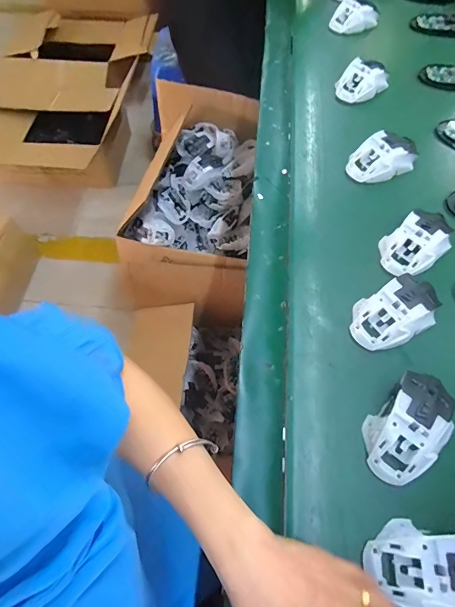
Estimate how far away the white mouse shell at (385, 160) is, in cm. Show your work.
Opposite edges: (345, 172), (414, 143)
Real size ≈ 11.1 cm
Apparent size = √((414 - 345)² + (172 - 143)²) = 75 px
Focal length ≈ 370 px
Distance from the camera = focal length × real size / apparent size = 370 × 11.1 / 75 = 54.8 cm
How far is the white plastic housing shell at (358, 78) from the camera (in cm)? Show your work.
Opposite edges: (334, 84), (389, 84)
Real size ≈ 9.3 cm
Apparent size = 389 - 334 = 55 px
Distance from the camera = focal length × real size / apparent size = 370 × 9.3 / 55 = 62.6 cm
